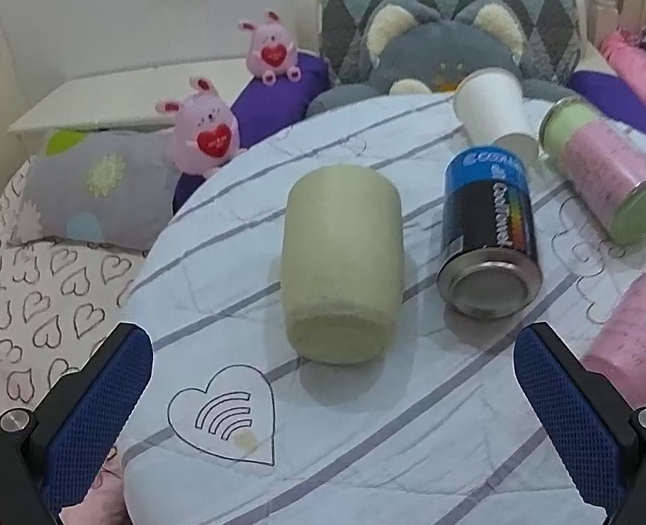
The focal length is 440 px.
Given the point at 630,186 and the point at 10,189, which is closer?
the point at 630,186

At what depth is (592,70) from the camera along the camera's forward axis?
2.697ft

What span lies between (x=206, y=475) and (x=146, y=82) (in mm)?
1378

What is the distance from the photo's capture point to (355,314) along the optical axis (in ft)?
0.720

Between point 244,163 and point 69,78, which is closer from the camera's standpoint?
point 244,163

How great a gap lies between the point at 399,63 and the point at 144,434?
864 mm

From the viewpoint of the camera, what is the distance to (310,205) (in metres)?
0.258

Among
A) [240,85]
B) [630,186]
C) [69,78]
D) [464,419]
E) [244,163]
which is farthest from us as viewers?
[69,78]

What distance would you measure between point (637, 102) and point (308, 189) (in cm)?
85.9

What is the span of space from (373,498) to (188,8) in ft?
4.686

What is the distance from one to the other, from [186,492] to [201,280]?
155mm

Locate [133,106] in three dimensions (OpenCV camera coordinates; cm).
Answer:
(-56.3, -44.3, 114.7)

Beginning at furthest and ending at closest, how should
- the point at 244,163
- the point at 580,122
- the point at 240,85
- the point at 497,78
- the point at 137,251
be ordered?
the point at 240,85 > the point at 137,251 > the point at 244,163 > the point at 497,78 > the point at 580,122

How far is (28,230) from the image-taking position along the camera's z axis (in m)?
1.019

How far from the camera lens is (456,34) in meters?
0.816

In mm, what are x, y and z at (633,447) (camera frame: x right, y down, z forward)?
(57, 37, 62)

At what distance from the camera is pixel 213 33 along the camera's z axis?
1.247m

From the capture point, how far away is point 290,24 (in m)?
1.169

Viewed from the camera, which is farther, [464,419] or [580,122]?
[580,122]

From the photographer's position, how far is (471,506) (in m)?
0.186

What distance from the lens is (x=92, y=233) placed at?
984 millimetres

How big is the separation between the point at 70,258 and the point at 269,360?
936mm

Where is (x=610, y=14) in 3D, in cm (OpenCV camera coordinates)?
(81.8, -66.5, 89.2)
